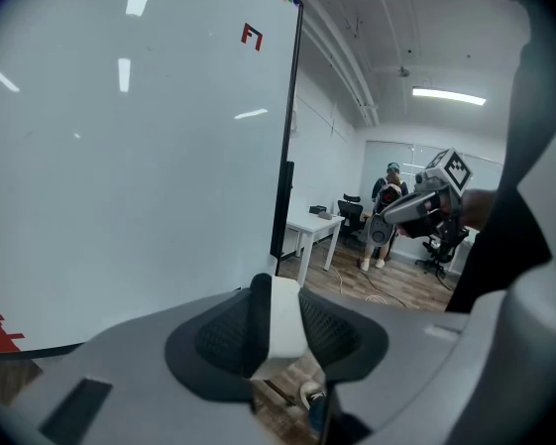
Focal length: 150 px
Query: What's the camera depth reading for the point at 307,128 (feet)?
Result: 5.7
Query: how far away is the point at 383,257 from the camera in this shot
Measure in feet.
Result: 7.3
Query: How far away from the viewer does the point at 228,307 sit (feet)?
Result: 0.2
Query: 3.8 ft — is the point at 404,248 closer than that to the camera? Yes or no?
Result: no
